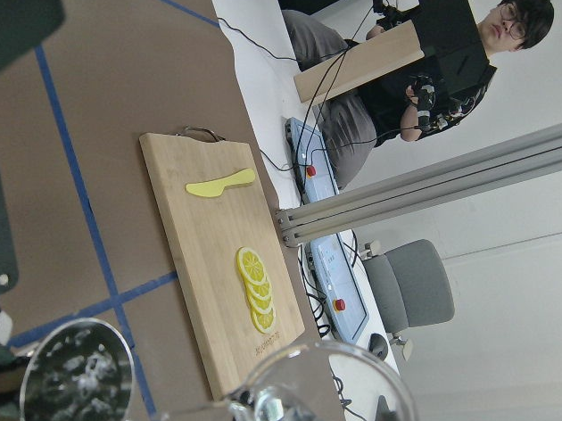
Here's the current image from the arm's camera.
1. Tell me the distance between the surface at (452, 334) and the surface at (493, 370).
Taking depth into account, the surface at (452, 334) and the surface at (493, 370) are 1.0 ft apart.
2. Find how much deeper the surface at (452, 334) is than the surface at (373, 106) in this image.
Along the optical axis, the surface at (452, 334) is offset behind the surface at (373, 106) by 3.0 ft.
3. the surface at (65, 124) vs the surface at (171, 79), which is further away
Looking at the surface at (65, 124) and the surface at (171, 79), the one further back is the surface at (171, 79).
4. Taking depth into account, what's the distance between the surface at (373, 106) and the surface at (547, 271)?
As the crow flies, the surface at (373, 106) to the surface at (547, 271) is 4.9 ft.
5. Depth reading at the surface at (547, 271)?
The distance from the camera to the surface at (547, 271) is 7.5 ft.
